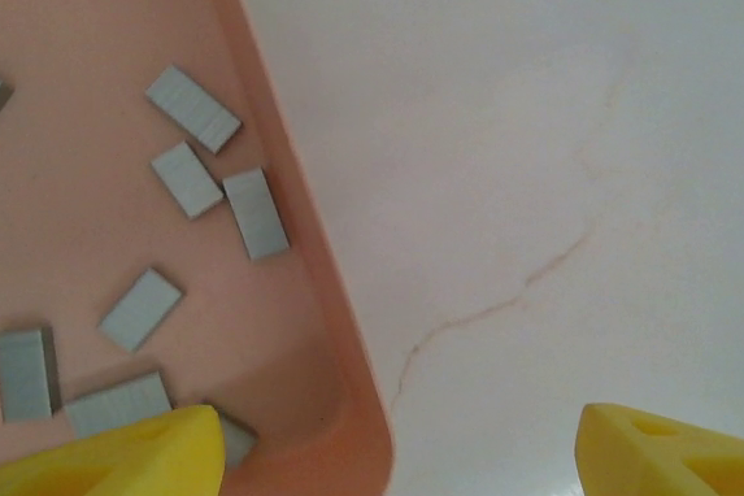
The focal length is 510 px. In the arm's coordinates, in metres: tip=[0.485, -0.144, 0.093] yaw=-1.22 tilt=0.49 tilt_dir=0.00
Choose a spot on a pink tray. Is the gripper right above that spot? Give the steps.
Pink tray: pixel (86, 13)
Spot straight below the gripper: (374, 383)
Gap right in the picture ≈ -0.078 m
Gap up in the picture ≈ 0.103 m
Picture right, in the arm's axes = (cos(yaw), sin(yaw)) = (cos(-1.22), sin(-1.22)) = (0.344, -0.939)
Picture up, in the arm's axes = (-sin(yaw), cos(yaw)) = (0.939, 0.344)
Move = gap right × picture right + gap up × picture up = -0.078 × (0.344, -0.939) + 0.103 × (0.939, 0.344) = (0.070, 0.109) m
Goal = tip + move = (0.485, -0.144) + (0.070, 0.109) = (0.555, -0.035) m
Distance to move = √(0.070² + 0.109²) = 0.130 m
Lined up (within 0.02 m)? 0.130 ≥ 0.02, so no
